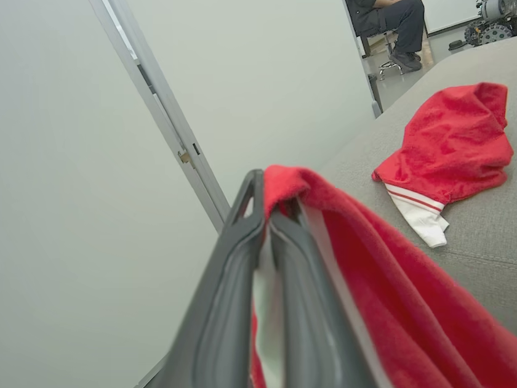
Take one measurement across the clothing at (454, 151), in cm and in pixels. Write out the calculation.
Real span ≈ 22.7 cm
Opposite edges: (399, 210), (507, 97)
Span in the image = √((507 − 399)² + (210 − 97)²) = 156 px
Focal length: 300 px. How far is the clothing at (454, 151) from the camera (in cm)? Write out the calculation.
Distance from the camera = focal length × real span ÷ span in the image = 300 × 22.7 ÷ 156 = 43.7 cm
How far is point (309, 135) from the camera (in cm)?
115.7
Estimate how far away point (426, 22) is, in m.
3.472
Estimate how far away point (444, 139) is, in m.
0.434
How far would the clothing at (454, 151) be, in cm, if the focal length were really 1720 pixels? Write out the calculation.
Distance from the camera = focal length × real span ÷ span in the image = 1720 × 22.7 ÷ 156 = 250.3 cm
